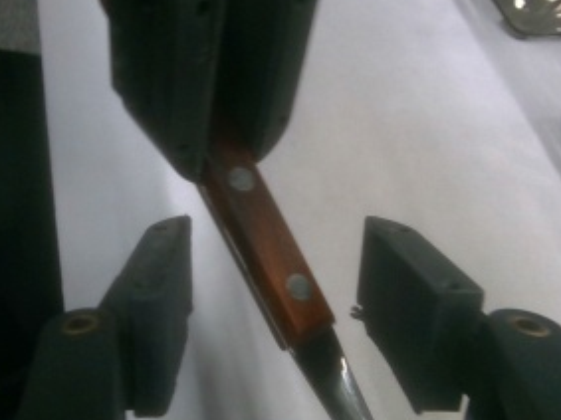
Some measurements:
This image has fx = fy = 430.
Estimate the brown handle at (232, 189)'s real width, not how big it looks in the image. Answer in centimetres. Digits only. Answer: 1
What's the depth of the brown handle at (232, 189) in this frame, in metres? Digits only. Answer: 0.09
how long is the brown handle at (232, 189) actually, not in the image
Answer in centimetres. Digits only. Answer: 4
